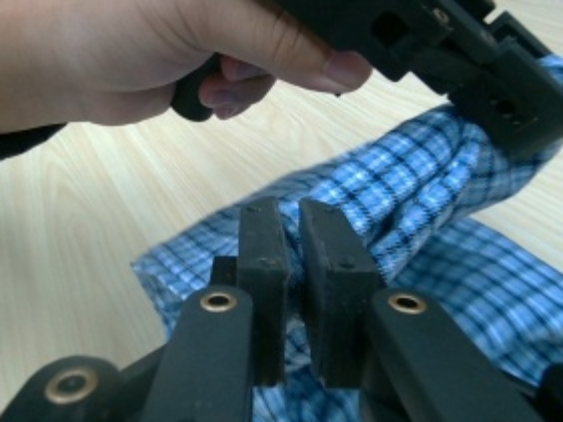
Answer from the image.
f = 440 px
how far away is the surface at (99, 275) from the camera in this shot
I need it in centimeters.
approx. 25.3 cm
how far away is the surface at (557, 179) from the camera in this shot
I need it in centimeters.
approx. 27.6 cm
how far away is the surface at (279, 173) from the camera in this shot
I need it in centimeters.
approx. 30.7 cm
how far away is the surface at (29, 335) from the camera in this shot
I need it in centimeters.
approx. 22.5 cm
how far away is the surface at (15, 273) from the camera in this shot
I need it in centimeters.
approx. 25.9 cm
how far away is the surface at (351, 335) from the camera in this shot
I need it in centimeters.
approx. 7.8 cm
